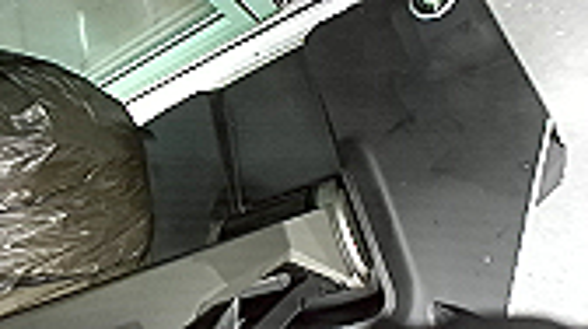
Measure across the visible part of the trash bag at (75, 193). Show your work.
Actual size: about 21.0 cm
Endpoints: (75, 75), (75, 278)
Apparent size = 278 - 75 = 203 px
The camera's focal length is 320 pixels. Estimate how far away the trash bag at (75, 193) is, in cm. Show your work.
Distance = focal length * actual size / apparent size = 320 * 21.0 / 203 = 33.1 cm
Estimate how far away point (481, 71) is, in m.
0.388
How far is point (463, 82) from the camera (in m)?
0.394
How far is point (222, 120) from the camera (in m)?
0.544
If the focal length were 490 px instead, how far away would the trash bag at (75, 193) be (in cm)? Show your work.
Distance = focal length * actual size / apparent size = 490 * 21.0 / 203 = 50.7 cm
